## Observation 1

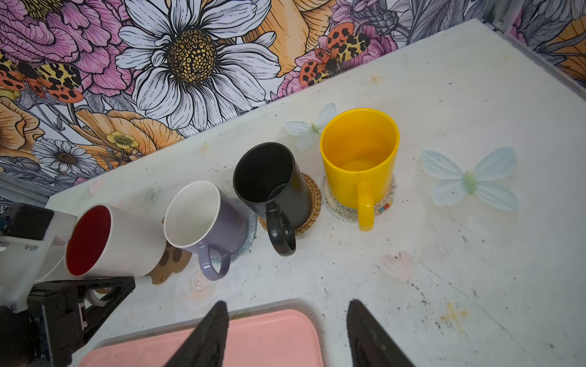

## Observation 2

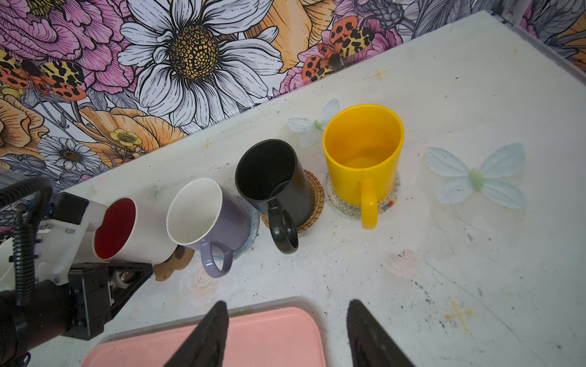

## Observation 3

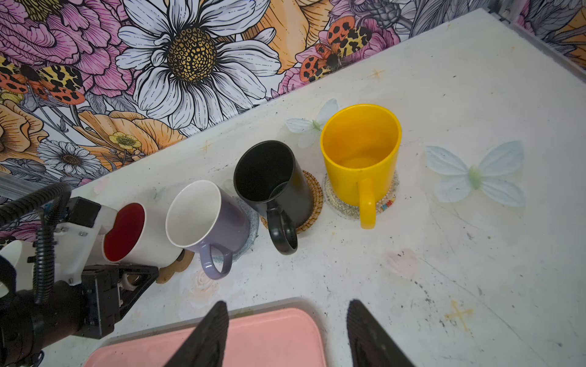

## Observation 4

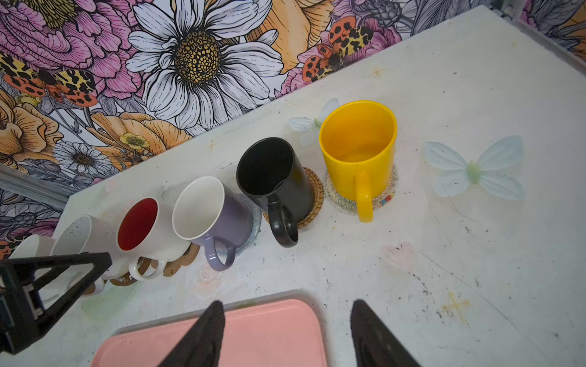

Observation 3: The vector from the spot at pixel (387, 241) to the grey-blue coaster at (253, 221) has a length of 198 mm.
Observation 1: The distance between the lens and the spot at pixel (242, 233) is 307 mm.
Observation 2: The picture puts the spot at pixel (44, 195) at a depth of 192 mm.
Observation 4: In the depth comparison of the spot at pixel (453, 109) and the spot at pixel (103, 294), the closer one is the spot at pixel (453, 109).
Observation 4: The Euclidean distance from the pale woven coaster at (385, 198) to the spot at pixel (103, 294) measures 542 mm.
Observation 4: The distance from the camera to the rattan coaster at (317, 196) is 318 mm.
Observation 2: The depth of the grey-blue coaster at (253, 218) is 336 mm.
